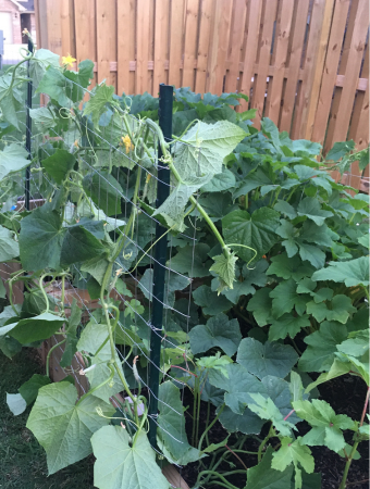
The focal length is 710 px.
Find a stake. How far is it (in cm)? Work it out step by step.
Pixel: (158, 260)
Edges: (155, 446), (168, 87)
Size in pixels = √((168 - 155)² + (446 - 87)²) = 359 px
True size ≈ 78.4 cm
Depth = focal length · true size / size in pixels = 710 · 78.4 / 359 = 155.1 cm
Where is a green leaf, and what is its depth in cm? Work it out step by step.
Pixel: (65, 424)
Edges: (59, 469), (70, 384)
Size in pixels = √((70 - 59)² + (469 - 384)²) = 86 px
True size ≈ 20.1 cm
Depth = focal length · true size / size in pixels = 710 · 20.1 / 86 = 165.9 cm
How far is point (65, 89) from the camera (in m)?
1.777
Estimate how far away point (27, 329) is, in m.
1.687
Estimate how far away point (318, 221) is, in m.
2.008
